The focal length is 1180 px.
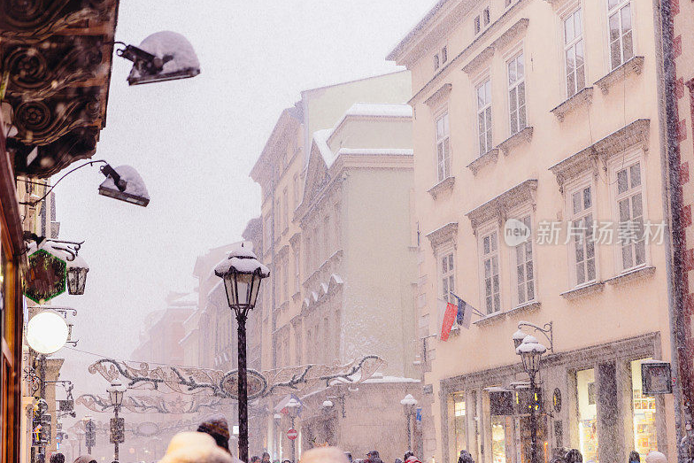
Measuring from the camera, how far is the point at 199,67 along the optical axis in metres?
7.61

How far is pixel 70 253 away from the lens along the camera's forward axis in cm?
1443

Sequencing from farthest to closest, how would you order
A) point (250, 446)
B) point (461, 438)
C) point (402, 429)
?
1. point (250, 446)
2. point (402, 429)
3. point (461, 438)

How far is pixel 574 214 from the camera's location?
22144 mm

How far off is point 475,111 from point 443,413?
7594 millimetres

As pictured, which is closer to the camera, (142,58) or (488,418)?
(142,58)

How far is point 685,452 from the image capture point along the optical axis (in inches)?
691

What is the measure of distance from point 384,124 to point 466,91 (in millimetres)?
12755

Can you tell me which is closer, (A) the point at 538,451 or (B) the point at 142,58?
(B) the point at 142,58

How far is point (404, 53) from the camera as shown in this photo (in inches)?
1257

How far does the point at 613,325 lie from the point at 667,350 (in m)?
2.04

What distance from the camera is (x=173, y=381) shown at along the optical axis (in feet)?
104

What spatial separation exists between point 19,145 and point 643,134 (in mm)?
12906

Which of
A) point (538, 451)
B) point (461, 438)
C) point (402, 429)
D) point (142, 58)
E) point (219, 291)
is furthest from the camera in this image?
point (219, 291)

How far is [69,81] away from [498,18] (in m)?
18.8

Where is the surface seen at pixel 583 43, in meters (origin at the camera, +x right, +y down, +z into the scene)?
(4.39, -3.48, 21.83)

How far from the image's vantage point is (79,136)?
10.0 meters

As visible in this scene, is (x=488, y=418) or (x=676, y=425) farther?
(x=488, y=418)

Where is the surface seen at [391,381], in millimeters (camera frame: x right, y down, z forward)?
(1461, 4917, 38437)

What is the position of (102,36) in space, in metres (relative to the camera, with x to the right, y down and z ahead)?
(-1.67, -1.33, 8.01)

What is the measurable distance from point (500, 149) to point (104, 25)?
18.4 meters

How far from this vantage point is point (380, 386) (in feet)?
126

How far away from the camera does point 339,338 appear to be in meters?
40.2
